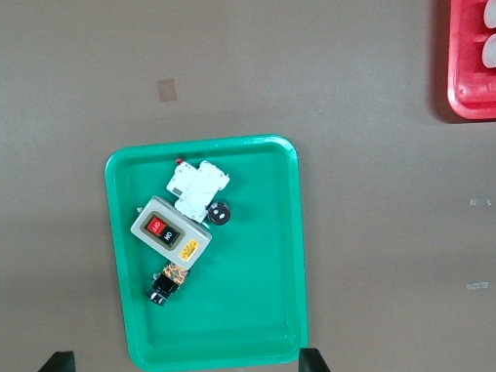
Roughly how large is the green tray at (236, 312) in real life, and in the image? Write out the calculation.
Actual size ≈ 33.1 cm
Edge pixels: (198, 140), (219, 367)
Size in the image = √((219 - 198)² + (367 - 140)²) = 228 px
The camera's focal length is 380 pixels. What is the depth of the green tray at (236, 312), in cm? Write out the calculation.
Depth = focal length × actual size / size in the image = 380 × 33.1 / 228 = 55.2 cm
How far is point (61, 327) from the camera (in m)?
0.583
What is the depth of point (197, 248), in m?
0.506
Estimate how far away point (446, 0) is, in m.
0.500
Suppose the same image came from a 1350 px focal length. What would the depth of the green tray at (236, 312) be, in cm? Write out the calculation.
Depth = focal length × actual size / size in the image = 1350 × 33.1 / 228 = 196.0 cm
